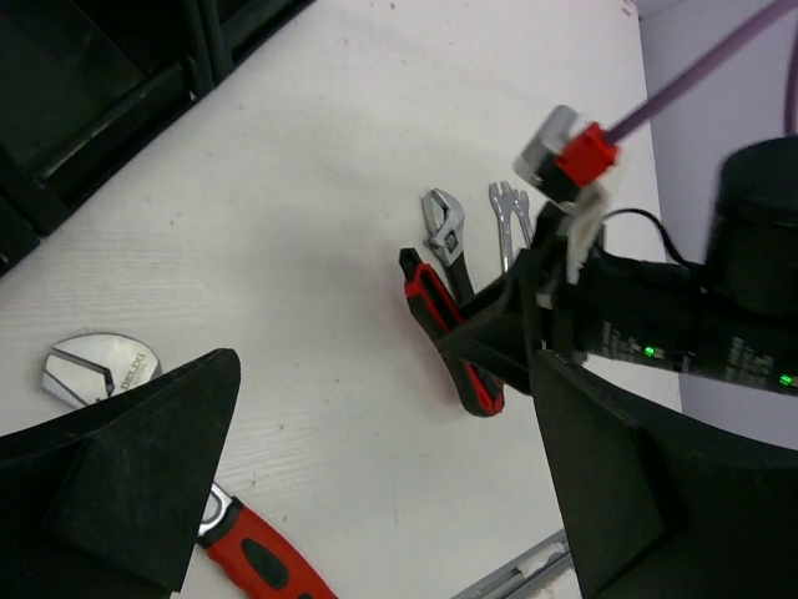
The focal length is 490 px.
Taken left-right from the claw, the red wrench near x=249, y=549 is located 7.9 centimeters left.
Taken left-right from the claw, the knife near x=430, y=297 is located 2.6 centimeters right.
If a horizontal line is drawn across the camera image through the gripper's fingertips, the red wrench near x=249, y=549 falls below it.
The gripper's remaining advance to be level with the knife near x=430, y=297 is 14.0 centimeters.
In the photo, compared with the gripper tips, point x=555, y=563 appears lower.
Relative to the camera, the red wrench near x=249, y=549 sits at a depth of 26.9 centimeters.
